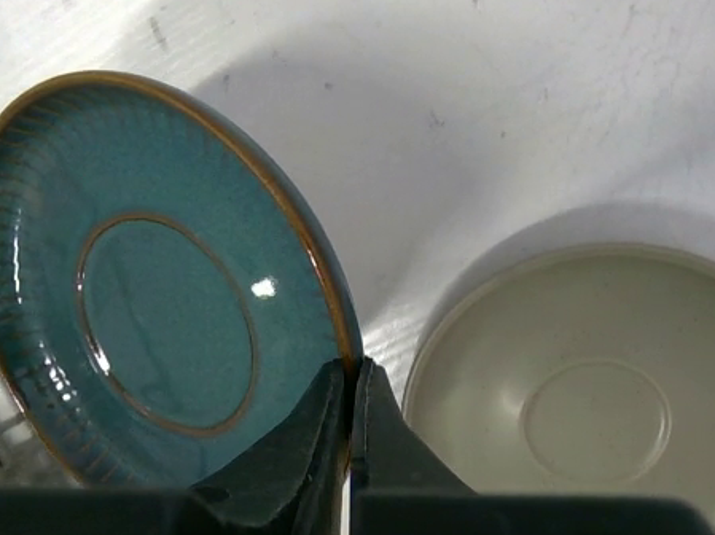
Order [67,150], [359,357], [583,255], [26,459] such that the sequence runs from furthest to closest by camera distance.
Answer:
[26,459] > [583,255] > [67,150] > [359,357]

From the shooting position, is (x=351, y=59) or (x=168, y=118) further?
(x=351, y=59)

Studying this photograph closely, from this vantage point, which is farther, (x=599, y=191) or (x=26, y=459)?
(x=26, y=459)

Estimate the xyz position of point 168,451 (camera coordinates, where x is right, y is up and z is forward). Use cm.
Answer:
(-6.0, -5.8, 19.7)

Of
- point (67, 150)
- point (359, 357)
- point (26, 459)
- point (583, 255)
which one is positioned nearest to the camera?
point (359, 357)

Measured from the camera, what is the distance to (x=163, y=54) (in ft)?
0.76

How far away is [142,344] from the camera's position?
19.2 cm

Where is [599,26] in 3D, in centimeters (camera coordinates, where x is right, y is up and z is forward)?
(7.9, 7.8, 20.4)

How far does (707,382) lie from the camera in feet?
0.72

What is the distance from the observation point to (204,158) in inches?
6.16

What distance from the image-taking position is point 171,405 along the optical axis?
19.3 cm

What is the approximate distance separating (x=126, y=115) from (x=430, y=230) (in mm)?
112

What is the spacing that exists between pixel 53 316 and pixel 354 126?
0.12 metres

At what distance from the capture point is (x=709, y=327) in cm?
21.2

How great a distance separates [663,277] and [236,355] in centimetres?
14.3

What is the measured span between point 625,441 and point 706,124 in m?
0.12

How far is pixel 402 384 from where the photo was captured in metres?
0.25

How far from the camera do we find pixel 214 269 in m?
0.17

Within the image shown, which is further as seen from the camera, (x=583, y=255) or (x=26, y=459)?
(x=26, y=459)

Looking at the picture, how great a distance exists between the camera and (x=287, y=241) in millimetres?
151

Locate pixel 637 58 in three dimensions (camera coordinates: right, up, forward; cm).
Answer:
(9.2, 6.8, 20.4)

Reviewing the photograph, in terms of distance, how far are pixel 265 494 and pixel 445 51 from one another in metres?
0.18
